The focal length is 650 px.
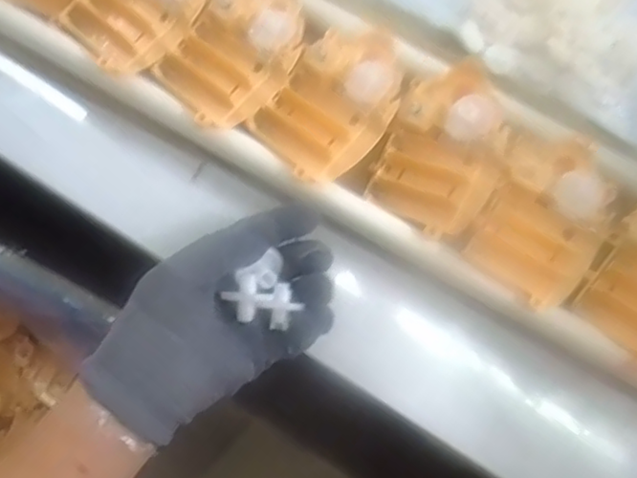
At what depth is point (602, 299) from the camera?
376 millimetres

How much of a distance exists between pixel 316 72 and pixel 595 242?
0.195 m

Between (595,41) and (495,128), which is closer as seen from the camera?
(495,128)

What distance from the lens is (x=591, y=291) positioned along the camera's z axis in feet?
1.235

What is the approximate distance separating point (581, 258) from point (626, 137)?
0.103 m

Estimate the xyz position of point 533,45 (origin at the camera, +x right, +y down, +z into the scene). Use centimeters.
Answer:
(14.4, -13.0, 44.0)

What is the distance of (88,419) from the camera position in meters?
0.315

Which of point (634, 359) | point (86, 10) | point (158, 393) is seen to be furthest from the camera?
point (86, 10)

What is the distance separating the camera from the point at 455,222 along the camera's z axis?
382mm

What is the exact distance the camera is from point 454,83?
397 mm

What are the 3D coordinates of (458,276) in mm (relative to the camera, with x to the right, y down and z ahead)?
(83, 22, 383)

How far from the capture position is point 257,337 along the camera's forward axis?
0.359m

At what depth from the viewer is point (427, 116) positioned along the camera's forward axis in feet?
1.293

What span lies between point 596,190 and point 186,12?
0.889ft

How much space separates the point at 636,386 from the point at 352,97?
0.776 ft

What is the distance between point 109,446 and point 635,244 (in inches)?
12.28

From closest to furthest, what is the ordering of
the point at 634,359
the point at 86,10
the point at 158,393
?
the point at 158,393 < the point at 634,359 < the point at 86,10

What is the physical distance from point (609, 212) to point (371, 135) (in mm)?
147

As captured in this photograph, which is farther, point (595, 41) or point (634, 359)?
point (595, 41)

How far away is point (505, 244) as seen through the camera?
1.238 feet

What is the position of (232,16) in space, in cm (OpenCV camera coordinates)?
(-5.3, -13.8, 40.8)

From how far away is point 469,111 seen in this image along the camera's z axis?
38.3 centimetres

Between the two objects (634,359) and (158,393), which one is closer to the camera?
(158,393)
